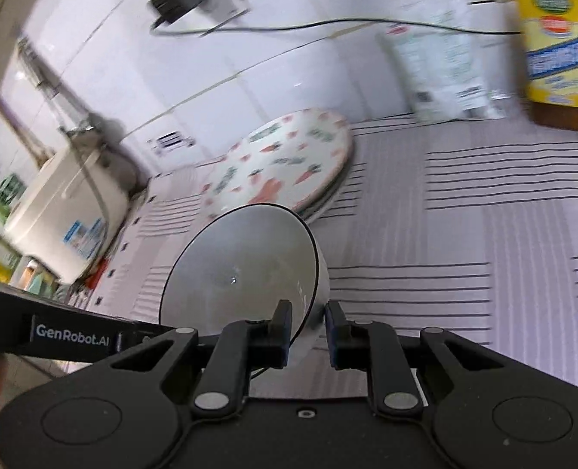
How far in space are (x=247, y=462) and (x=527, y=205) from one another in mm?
259

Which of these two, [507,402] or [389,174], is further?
[389,174]

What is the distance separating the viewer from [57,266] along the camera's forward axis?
1.570ft

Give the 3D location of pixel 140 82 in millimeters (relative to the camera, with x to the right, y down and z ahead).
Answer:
(-232, -234, 420)

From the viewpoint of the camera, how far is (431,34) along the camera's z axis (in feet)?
0.780

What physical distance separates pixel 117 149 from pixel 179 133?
0.594 ft

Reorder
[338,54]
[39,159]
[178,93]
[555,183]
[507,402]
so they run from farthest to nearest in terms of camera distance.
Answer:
[39,159]
[178,93]
[338,54]
[555,183]
[507,402]

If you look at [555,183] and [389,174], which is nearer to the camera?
[555,183]

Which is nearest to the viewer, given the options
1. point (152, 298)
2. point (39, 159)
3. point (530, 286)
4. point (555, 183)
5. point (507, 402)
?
point (507, 402)

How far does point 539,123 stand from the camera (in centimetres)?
23.4

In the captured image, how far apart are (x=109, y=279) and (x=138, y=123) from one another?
26.8cm

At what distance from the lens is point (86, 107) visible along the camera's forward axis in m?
0.486

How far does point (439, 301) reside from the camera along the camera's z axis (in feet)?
0.658

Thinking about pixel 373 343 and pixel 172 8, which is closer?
pixel 373 343

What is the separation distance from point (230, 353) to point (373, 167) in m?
0.276

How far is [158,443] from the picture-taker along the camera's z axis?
0.043 meters

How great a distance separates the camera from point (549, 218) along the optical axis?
0.606 feet

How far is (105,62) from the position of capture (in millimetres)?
397

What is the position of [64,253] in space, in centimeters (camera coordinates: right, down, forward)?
(-40.6, 3.4, 47.7)

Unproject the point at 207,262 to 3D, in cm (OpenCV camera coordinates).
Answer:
(-5.2, 1.8, 20.1)

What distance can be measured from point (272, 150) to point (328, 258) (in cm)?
17.8

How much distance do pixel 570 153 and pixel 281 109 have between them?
0.348 m

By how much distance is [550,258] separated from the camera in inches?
6.66
